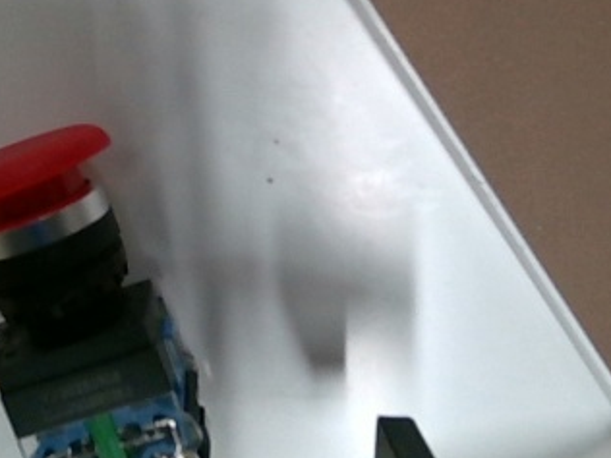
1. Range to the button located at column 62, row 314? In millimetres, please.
The camera is 142 millimetres from the button located at column 62, row 314.
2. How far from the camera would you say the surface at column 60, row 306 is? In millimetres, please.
Estimated at 142 millimetres.
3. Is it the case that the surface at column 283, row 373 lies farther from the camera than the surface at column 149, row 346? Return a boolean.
True
